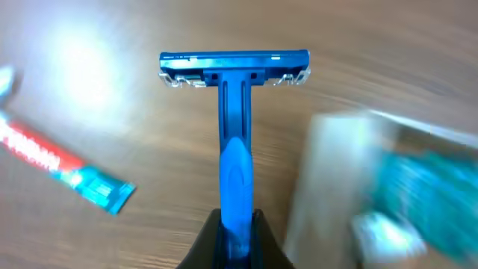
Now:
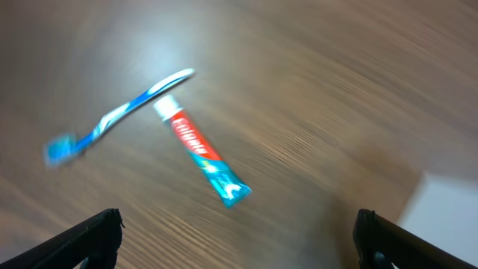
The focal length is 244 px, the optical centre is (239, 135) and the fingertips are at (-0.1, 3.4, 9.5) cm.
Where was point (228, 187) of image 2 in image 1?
[105, 193]
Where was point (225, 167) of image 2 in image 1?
[95, 172]
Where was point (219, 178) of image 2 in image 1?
[92, 186]
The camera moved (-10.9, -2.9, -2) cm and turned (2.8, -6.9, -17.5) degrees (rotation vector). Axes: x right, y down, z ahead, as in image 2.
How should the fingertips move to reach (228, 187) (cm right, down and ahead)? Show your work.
Same point in image 1: (105, 193)
Lens distortion: small
Corrected for the turn = (105, 193) rotated by (-2.8, 6.9, 17.5) degrees = (128, 165)
Shift in x = 128 - 228 = -100 px
Pixels from centre = 128 - 239 = -111 px
Depth = (focal length · move right - pixels from centre · move ahead) / shift = (244 · (-10.9) - (-111) · (-2)) / (-100) = (-2659.6 - 222) / (-100) = -2881.6 / (-100) = 28.8 cm
Right of the camera = (x - centre x) · depth / focal length = (228 - 239) · 28.8 / 244 = -1.3 cm
Down from the camera = (y - centre y) · depth / focal length = (187 - 135) · 28.8 / 244 = 6.1 cm
Offset = (right, down, depth) - fingertips = (-1.3, 6.1, 28.8) - (-0.1, 3.4, 9.5) = (-1.2, 2.7, 19.3) cm
If I closed now, would that point be between the fingertips? no
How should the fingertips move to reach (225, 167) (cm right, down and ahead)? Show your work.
Same point in image 1: (95, 172)
Lens distortion: small
Corrected for the turn = (95, 172) rotated by (-2.8, 6.9, 17.5) degrees = (125, 143)
Shift in x = 125 - 225 = -100 px
Pixels from centre = 125 - 239 = -114 px
Depth = (focal length · move right - pixels from centre · move ahead) / shift = (244 · (-10.9) - (-114) · (-2)) / (-100) = (-2659.6 - 228) / (-100) = -2887.6 / (-100) = 28.9 cm
Right of the camera = (x - centre x) · depth / focal length = (225 - 239) · 28.9 / 244 = -1.7 cm
Down from the camera = (y - centre y) · depth / focal length = (167 - 135) · 28.9 / 244 = 3.8 cm
Offset = (right, down, depth) - fingertips = (-1.7, 3.8, 28.9) - (-0.1, 3.4, 9.5) = (-1.6, 0.4, 19.4) cm
If I closed now, would that point be between the fingertips? no
